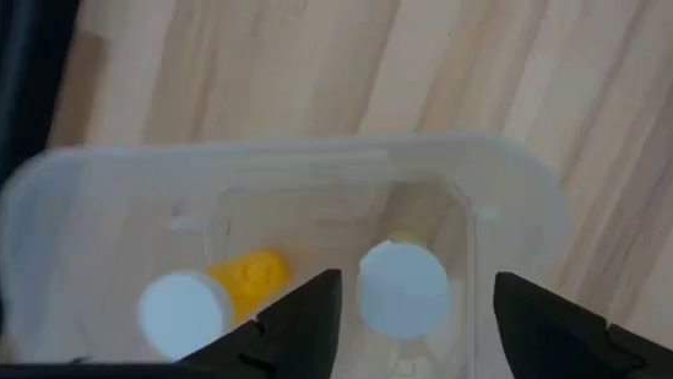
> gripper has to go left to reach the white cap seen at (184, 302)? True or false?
true
